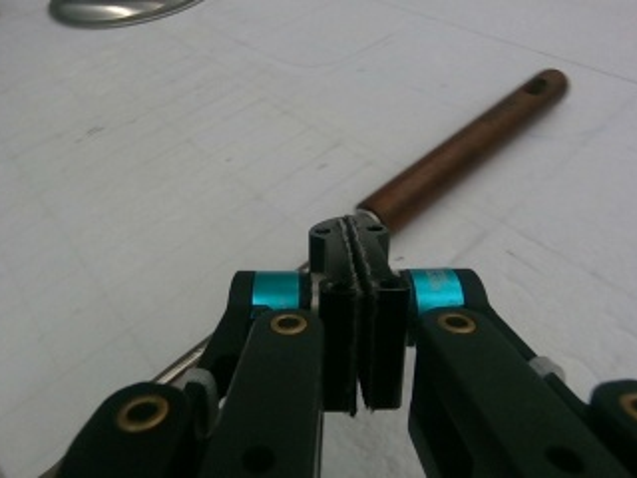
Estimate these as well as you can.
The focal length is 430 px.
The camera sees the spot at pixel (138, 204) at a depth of 18.0 cm.
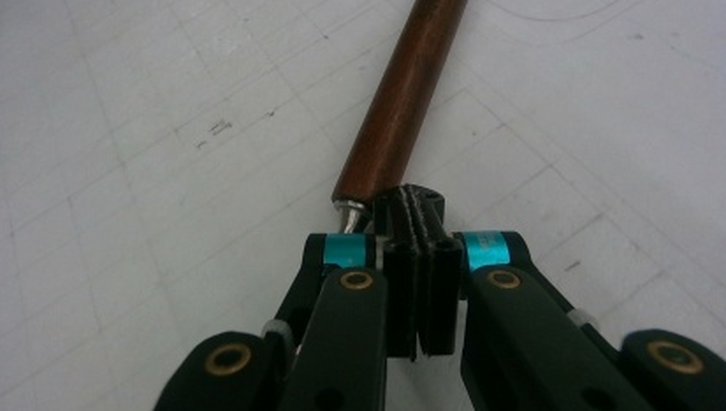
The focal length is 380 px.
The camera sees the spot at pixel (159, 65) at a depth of 16.6 cm.
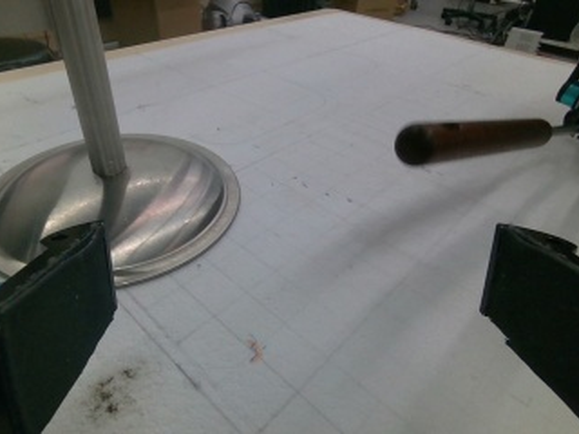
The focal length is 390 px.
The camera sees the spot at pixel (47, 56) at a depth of 98.7 cm.
